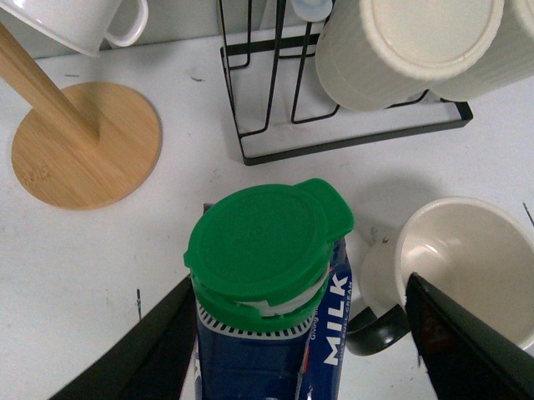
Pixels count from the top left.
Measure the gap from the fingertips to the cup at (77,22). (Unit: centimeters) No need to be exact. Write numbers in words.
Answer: nineteen centimetres
